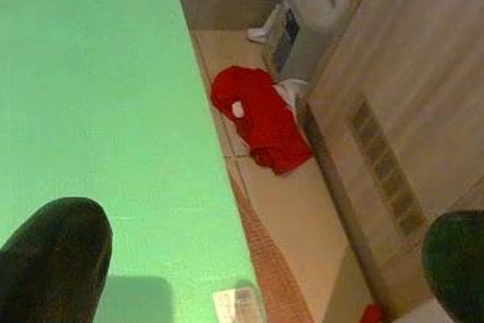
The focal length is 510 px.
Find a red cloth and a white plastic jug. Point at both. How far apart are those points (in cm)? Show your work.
Red cloth: pixel (268, 127), depth ~ 98.5 cm
White plastic jug: pixel (310, 15), depth ~ 94.3 cm
Difference in the image plane ~ 21.5 cm
Depth difference = 98.5 - 94.3 = 4.2 cm
Distance = sqrt(difference in the image plane**2 + depth difference**2) = sqrt(21.5**2 + 4.2**2) = 21.9 cm
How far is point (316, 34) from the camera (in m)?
0.947
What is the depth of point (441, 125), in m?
0.693
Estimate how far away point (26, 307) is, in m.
0.066
